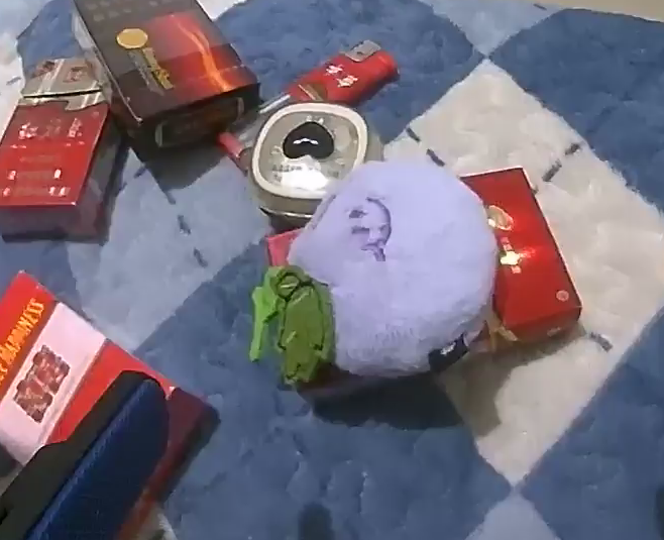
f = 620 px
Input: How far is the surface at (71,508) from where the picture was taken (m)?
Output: It's roughly 0.085 m from the lens.
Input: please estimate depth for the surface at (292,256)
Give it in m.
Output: Roughly 0.230 m from the viewpoint.
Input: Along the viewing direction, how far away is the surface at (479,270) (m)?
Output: It's about 0.203 m away.
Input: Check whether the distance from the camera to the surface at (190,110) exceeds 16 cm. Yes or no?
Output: Yes
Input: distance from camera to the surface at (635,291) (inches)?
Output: 9.7 in.
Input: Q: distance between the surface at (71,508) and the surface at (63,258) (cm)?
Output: It's about 25.4 cm.
